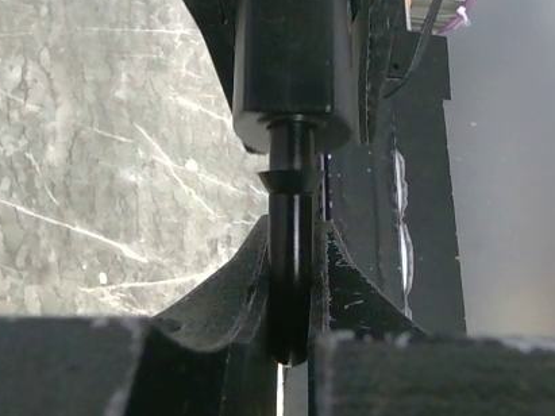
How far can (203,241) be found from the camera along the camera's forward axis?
42.0cm

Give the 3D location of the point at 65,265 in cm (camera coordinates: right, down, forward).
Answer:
(-15.2, 4.1, 39.9)

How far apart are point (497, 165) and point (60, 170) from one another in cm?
37.5

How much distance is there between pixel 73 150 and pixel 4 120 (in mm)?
54

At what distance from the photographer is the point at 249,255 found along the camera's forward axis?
0.11m

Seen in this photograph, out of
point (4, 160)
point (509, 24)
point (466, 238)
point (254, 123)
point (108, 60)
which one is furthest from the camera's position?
point (509, 24)

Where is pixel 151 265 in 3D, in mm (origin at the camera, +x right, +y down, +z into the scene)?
(-93, 42, 410)

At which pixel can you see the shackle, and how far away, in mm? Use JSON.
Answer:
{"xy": [288, 234], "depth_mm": 98}

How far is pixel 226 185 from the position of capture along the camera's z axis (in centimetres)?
43.0

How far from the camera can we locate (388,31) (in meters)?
0.13

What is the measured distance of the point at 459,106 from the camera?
0.48 metres

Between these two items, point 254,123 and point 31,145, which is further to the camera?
point 31,145

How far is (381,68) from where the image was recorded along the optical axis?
135 millimetres

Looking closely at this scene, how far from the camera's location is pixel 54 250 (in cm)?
40.0

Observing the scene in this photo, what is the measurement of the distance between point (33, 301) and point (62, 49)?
0.637 feet

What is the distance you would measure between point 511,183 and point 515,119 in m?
0.07

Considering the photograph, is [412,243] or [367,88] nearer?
[367,88]

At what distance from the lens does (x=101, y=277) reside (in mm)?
402
